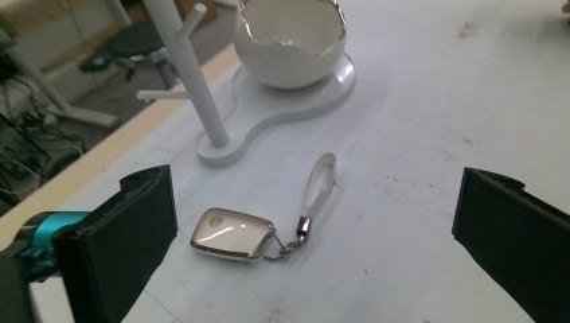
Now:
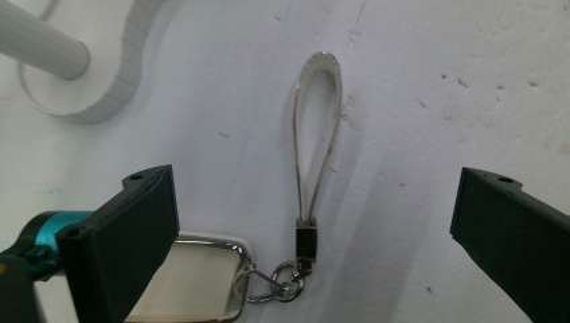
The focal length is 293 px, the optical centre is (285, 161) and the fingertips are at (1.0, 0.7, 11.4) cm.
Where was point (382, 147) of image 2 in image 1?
[352, 200]
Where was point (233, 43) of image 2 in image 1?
[291, 149]
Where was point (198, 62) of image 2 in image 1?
[273, 153]
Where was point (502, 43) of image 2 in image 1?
[416, 167]
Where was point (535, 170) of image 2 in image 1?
[429, 222]
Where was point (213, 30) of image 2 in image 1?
[284, 142]
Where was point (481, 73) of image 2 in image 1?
[406, 177]
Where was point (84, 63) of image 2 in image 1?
[225, 142]
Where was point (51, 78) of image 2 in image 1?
[210, 144]
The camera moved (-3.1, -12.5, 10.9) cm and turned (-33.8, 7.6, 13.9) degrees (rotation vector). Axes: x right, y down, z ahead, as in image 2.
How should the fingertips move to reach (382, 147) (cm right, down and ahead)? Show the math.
In image 1: (352, 200)
Lens distortion: small
Corrected for the turn = (352, 200) rotated by (33.8, -7.6, -13.9) degrees = (302, 4)
Parallax in y = 4 - 147 = -143 px
Pixels from centre = 4 - 161 = -157 px
Depth = (focal length * move down - pixels from centre * move ahead) / parallax = (293 * (-12.5) - (-157) * 10.9) / (-143) = (-3662.5 - (-1711.3)) / (-143) = -1951.2 / (-143) = 13.6 cm
Right of the camera = (x - centre x) * depth / focal length = (382 - 285) * 13.6 / 293 = 4.5 cm
Down from the camera = (y - centre y) * depth / focal length = (147 - 161) * 13.6 / 293 = -0.6 cm
Offset = (right, down, depth) - fingertips = (4.5, -0.6, 13.6) - (1.0, 0.7, 11.4) = (3.5, -1.3, 2.2) cm
If I closed now, would that point be between the fingertips? no
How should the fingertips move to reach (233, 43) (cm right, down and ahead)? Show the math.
In image 1: (291, 149)
Lens distortion: small
Corrected for the turn = (291, 149) rotated by (33.8, -7.6, -13.9) degrees = (219, -48)
Parallax in y = -48 - 43 = -91 px
Pixels from centre = -48 - 161 = -209 px
Depth = (focal length * move down - pixels from centre * move ahead) / parallax = (293 * (-12.5) - (-209) * 10.9) / (-91) = (-3662.5 - (-2278.1)) / (-91) = -1384.4 / (-91) = 15.2 cm
Right of the camera = (x - centre x) * depth / focal length = (233 - 285) * 15.2 / 293 = -2.7 cm
Down from the camera = (y - centre y) * depth / focal length = (43 - 161) * 15.2 / 293 = -6.1 cm
Offset = (right, down, depth) - fingertips = (-2.7, -6.1, 15.2) - (1.0, 0.7, 11.4) = (-3.7, -6.8, 3.8) cm
If I closed now, would that point be between the fingertips? no
